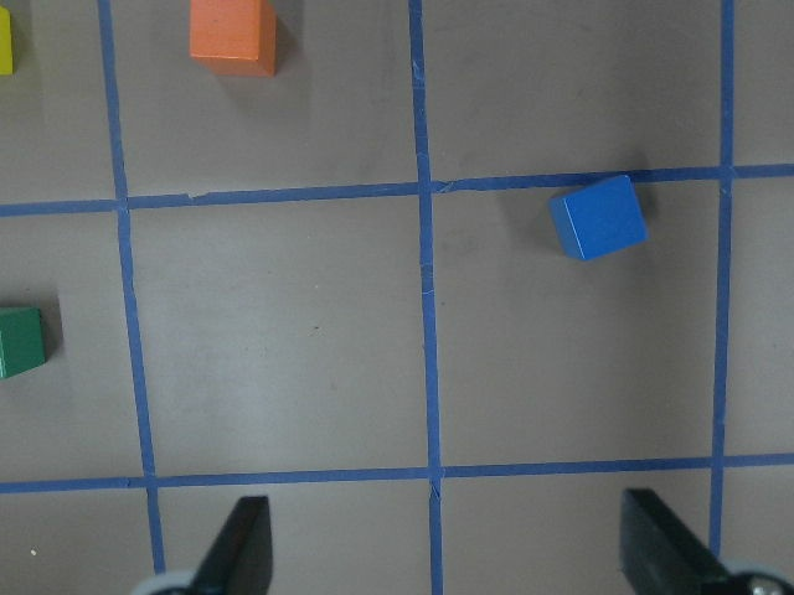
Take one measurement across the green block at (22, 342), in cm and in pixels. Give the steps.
Actual size: about 5.0 cm
Opposite edges: (22, 308), (22, 371)
Apparent size = 371 - 308 = 63 px
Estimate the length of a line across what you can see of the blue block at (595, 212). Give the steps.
Actual size: about 4.9 cm
Opposite edges: (587, 187), (609, 252)
Apparent size = sqrt((609 - 587)^2 + (252 - 187)^2) = 69 px
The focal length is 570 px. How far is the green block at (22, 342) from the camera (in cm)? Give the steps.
Depth = focal length * actual size / apparent size = 570 * 5.0 / 63 = 45.2 cm
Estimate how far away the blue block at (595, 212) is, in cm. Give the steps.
Depth = focal length * actual size / apparent size = 570 * 4.9 / 69 = 40.5 cm
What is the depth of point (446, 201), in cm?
45.9
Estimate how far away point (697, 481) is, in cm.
48.5
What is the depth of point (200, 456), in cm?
49.2
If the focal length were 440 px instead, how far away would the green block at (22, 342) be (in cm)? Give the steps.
Depth = focal length * actual size / apparent size = 440 * 5.0 / 63 = 34.9 cm
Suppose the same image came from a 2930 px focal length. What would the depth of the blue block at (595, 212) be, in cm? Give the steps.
Depth = focal length * actual size / apparent size = 2930 * 4.9 / 69 = 208.1 cm
